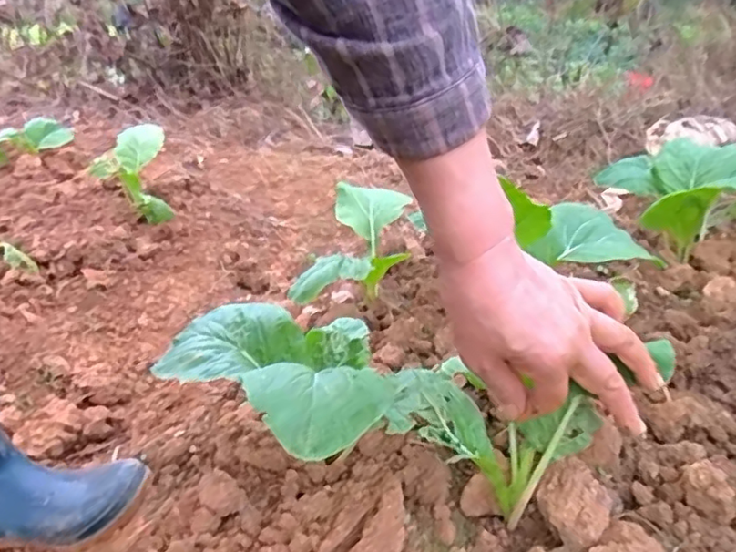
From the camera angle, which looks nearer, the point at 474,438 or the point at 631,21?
the point at 474,438

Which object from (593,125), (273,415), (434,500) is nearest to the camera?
(273,415)

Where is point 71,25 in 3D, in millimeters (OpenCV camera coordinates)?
(-981, -829, 2046)

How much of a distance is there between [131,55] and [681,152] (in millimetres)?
1634

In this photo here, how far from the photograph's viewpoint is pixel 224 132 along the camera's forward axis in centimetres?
170.0

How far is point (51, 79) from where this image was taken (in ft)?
6.991

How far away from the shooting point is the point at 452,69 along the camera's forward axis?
324 mm

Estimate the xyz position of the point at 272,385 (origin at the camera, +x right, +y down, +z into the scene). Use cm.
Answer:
(-6.3, 7.3, 40.3)

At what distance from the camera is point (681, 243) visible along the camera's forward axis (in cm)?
82.1

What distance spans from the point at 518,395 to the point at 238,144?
4.615 ft

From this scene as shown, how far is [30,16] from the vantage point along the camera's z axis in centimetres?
194.8

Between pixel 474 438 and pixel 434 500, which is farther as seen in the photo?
pixel 434 500

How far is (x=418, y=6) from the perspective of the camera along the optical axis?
311 millimetres

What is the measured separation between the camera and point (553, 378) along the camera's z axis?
357 millimetres

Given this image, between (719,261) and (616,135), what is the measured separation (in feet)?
2.039

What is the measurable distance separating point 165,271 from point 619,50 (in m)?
1.205

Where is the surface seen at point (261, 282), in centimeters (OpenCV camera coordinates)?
(-17.9, 1.2, 103.0)

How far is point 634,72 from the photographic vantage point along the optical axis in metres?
1.404

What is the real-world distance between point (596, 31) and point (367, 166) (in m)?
0.645

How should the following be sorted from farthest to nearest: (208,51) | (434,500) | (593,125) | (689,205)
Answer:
(208,51), (593,125), (689,205), (434,500)

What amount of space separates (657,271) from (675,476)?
0.372 metres

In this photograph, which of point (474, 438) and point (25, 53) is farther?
point (25, 53)

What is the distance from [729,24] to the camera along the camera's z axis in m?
1.276
